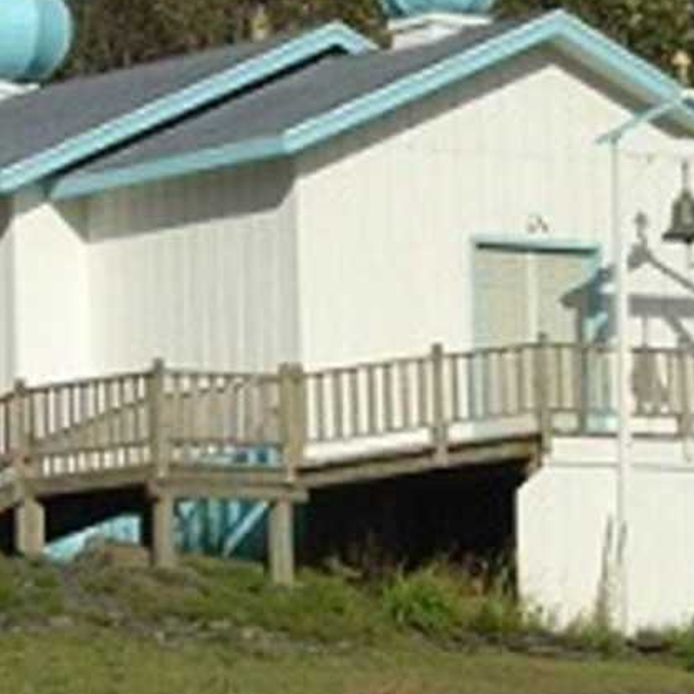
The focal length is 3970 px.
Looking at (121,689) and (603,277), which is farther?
(603,277)

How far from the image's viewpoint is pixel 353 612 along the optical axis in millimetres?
28566

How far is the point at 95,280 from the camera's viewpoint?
34.1 metres

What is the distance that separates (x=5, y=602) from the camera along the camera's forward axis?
27.3m

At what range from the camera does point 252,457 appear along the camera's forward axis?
1224 inches

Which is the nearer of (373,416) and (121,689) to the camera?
(121,689)

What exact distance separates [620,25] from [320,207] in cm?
1966

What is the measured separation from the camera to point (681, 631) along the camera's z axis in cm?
3034

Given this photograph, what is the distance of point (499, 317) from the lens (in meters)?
33.8

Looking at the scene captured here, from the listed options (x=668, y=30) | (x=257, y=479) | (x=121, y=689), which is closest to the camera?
(x=121, y=689)

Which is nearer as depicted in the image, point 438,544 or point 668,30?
point 438,544

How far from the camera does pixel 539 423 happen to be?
31056mm

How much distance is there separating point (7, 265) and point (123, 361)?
1289mm

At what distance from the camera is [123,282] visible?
1335 inches

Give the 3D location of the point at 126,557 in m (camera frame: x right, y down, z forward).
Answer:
(-1.68, 1.60, 30.26)

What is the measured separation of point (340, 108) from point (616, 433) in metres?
3.43

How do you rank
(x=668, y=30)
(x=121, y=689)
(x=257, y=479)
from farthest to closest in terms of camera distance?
1. (x=668, y=30)
2. (x=257, y=479)
3. (x=121, y=689)

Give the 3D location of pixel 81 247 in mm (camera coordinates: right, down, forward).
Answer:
(-2282, -855, 34168)

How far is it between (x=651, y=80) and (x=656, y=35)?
52.3 feet

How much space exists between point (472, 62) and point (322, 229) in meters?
2.05

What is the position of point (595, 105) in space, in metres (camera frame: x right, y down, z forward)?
(2.18, -2.12, 34.83)

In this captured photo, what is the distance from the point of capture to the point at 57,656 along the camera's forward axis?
25620mm

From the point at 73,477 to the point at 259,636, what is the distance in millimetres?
4410
